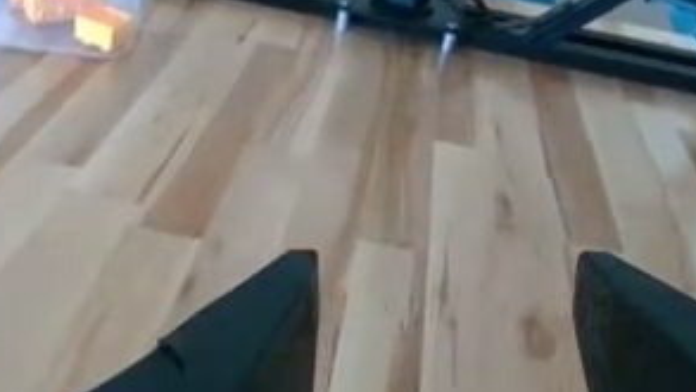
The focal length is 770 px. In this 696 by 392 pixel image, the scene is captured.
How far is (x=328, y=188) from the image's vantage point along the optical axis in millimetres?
520

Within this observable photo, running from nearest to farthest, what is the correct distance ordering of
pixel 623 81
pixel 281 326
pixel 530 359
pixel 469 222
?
1. pixel 281 326
2. pixel 530 359
3. pixel 469 222
4. pixel 623 81

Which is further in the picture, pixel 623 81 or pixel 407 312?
pixel 623 81

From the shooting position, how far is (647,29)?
2.874 feet

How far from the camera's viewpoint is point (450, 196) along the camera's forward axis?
53.5 centimetres

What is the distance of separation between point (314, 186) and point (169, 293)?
0.457ft

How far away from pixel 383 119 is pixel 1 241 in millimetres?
297

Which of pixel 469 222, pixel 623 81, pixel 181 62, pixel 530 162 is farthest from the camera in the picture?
pixel 623 81

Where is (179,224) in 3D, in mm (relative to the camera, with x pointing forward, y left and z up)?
(465, 100, -16)

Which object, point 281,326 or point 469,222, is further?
point 469,222

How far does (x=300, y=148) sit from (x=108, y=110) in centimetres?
13.9

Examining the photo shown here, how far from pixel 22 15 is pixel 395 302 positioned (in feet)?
1.233

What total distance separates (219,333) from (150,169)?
444 millimetres

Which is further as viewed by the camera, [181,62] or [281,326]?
[181,62]

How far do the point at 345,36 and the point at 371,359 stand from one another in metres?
0.414

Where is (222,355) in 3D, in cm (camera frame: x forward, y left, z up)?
(7.4, 1.2, -1.5)

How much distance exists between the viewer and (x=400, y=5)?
75.8 centimetres

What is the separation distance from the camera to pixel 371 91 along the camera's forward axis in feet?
2.132

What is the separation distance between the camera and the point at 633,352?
0.286 ft

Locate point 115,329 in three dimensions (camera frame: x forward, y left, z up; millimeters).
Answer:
(390, 115, -65)

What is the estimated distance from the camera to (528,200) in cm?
54.8

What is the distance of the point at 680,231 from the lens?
543 millimetres

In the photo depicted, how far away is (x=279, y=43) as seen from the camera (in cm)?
69.7
